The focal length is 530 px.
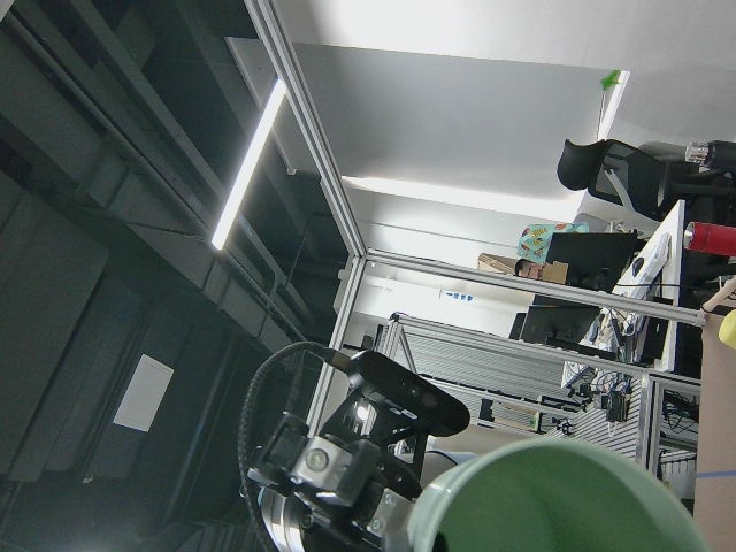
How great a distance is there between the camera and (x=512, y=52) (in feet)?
10.415

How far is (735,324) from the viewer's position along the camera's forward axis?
0.824 m

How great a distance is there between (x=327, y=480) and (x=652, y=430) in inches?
74.51

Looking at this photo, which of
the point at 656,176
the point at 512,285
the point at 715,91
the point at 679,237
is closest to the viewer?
the point at 512,285

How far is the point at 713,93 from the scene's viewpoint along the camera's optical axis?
304.7cm

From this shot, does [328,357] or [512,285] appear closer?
[328,357]

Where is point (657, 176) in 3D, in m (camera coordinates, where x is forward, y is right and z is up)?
(2.746, 1.497, 0.506)

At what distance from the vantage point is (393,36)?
330.8cm

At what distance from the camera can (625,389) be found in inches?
79.98

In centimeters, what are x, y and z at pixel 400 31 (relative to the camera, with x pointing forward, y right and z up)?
(325.8, 20.0, 149.0)

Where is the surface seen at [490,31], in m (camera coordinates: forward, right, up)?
(3.085, 0.711, 1.412)

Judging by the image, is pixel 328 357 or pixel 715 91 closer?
pixel 328 357

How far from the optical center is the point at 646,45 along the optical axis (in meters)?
2.891

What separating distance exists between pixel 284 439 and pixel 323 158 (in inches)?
35.57

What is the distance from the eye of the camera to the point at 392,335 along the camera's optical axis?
2165 millimetres

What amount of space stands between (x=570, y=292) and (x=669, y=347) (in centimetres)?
80.5

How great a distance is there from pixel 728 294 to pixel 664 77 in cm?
273.7

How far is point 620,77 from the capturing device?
3.219 m

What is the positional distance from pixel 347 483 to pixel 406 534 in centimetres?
4.2

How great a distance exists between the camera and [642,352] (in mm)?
2031

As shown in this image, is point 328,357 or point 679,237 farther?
point 679,237

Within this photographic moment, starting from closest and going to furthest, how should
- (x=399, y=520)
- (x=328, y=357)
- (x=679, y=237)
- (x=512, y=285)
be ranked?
(x=399, y=520), (x=328, y=357), (x=512, y=285), (x=679, y=237)

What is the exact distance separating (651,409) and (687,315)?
0.620 m
